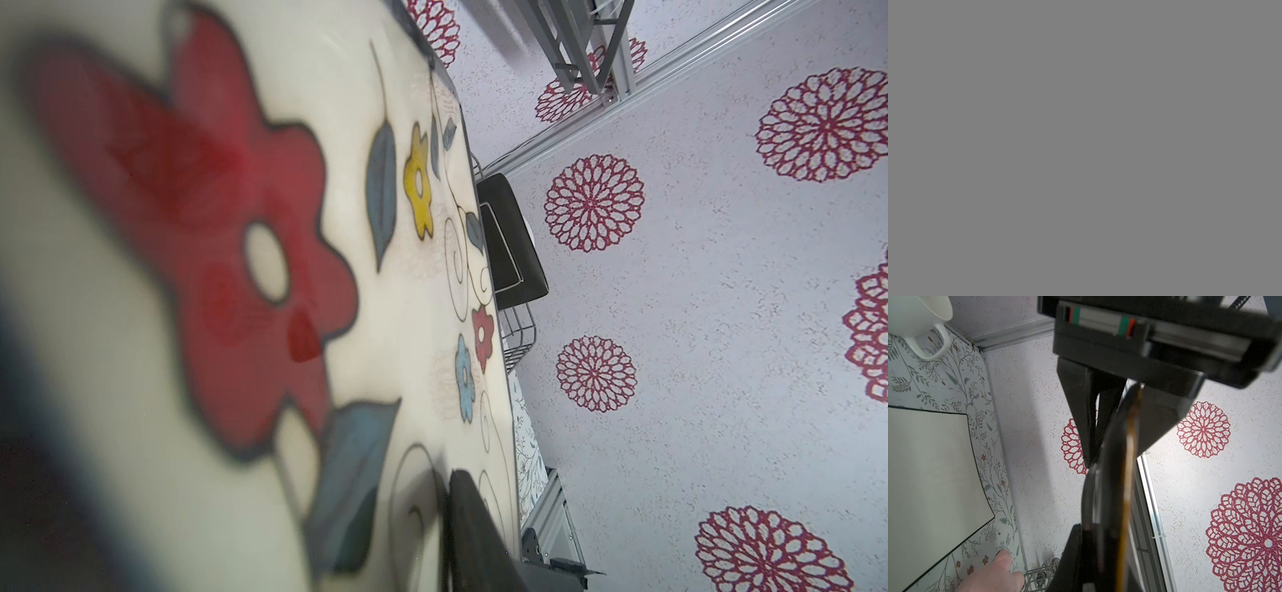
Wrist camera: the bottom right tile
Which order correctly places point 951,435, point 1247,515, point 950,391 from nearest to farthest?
point 951,435 → point 950,391 → point 1247,515

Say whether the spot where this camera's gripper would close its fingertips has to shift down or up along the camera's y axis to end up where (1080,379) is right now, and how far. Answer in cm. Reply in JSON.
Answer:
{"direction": "up", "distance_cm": 8.1}

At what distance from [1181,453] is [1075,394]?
1.747 ft

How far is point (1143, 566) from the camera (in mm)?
431

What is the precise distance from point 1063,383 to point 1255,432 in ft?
2.250

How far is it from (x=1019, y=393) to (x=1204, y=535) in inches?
29.26

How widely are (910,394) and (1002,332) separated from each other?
1.193 ft

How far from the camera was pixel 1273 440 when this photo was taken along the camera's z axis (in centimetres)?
48.9

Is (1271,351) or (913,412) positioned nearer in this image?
(1271,351)

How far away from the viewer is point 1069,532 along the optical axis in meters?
0.556

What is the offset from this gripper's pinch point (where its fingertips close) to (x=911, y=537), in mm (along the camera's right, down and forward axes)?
(-222, 62, 130)

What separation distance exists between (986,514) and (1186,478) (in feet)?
1.814

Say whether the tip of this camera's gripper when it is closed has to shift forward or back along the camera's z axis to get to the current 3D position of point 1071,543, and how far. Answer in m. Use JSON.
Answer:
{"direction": "back", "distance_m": 0.021}

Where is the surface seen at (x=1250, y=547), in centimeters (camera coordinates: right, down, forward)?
(51.8, 30.3, 49.2)

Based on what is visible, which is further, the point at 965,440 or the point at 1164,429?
the point at 965,440

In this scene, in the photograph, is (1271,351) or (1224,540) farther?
(1224,540)

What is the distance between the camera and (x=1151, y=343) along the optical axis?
0.212 ft

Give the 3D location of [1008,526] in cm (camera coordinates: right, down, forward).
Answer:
(-20.8, 21.2, 47.4)

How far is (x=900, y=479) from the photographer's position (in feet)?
0.743

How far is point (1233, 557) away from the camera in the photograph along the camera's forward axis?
0.497m

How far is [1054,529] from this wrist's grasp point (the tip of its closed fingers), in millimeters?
522

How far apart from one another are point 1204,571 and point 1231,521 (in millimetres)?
170

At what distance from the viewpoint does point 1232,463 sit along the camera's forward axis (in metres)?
0.502

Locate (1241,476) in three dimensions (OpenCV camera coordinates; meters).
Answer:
(0.499, 0.096, 0.498)

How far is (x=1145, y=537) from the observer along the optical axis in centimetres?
41.2

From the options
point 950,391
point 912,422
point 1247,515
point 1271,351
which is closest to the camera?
point 1271,351

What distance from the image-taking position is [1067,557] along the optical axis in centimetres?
6.7
